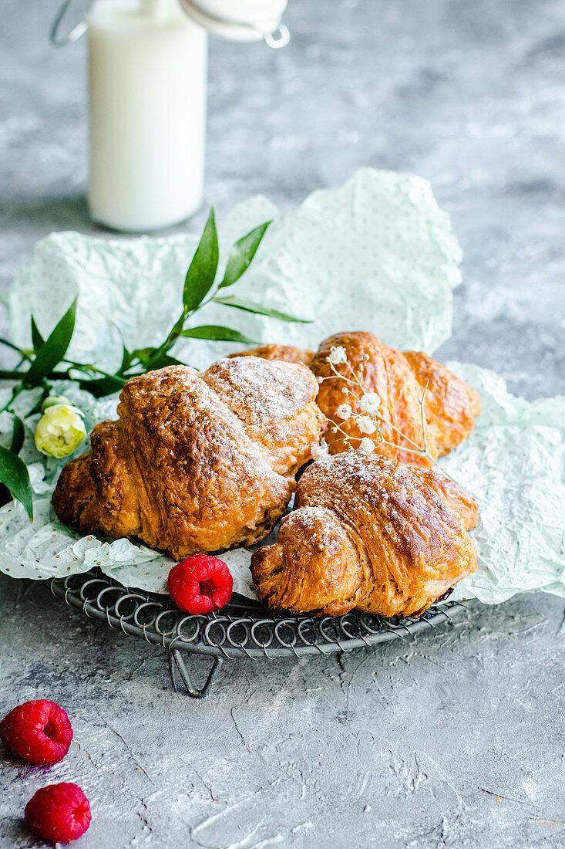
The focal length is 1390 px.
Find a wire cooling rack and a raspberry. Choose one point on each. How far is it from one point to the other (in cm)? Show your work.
Wire cooling rack: pixel (234, 624), depth ≈ 50.8 cm
Raspberry: pixel (58, 813), depth ≈ 46.2 cm
Gap across the image ≈ 8.0 cm
Depth gap = 50.8 - 46.2 = 4.6 cm
Distance = √(gap across the image² + depth gap²) = √(8.0² + 4.6²) = 9.2 cm
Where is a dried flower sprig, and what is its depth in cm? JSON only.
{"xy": [368, 410], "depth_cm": 53.9}
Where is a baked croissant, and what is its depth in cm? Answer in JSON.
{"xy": [195, 456], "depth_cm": 51.3}
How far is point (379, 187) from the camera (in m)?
0.67
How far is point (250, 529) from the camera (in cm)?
52.9
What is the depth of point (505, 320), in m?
0.75
